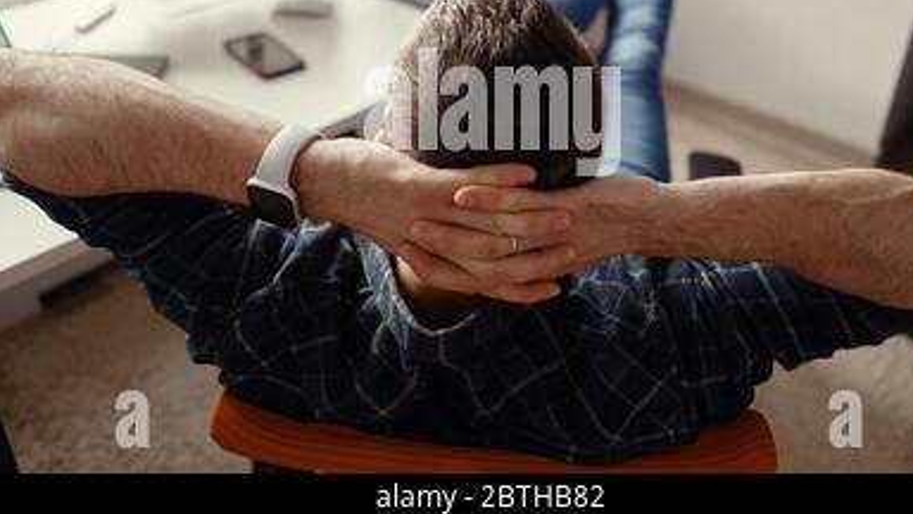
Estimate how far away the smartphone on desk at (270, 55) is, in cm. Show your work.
Opposite edges: (223, 43), (306, 67)
Real size ≈ 13.2 cm
Size in pixels = √((306 − 223)² + (67 − 43)²) = 86 px
Focal length ≈ 840 px
Distance = focal length × real size / size in pixels = 840 × 13.2 / 86 = 128.9 cm
